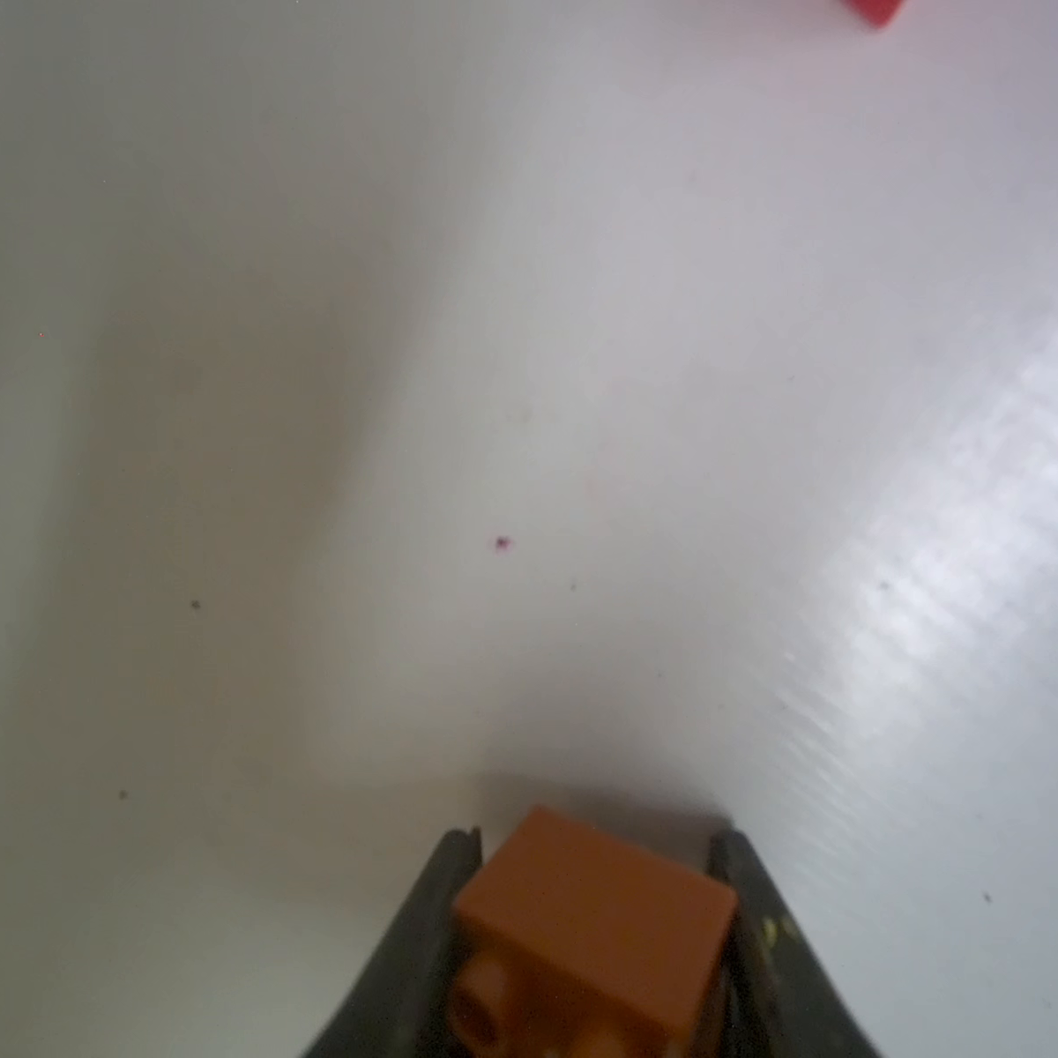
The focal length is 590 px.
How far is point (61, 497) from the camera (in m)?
0.092
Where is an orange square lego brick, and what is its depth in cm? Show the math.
Position in the image: (594, 927)
Endpoints: (459, 930), (723, 944)
Apparent size = √((723 − 459)² + (944 − 930)²) = 264 px
Physical size ≈ 3.1 cm
Depth = focal length × physical size / apparent size = 590 × 3.1 / 264 = 6.9 cm
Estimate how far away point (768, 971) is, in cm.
6.5
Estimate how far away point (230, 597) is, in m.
0.093
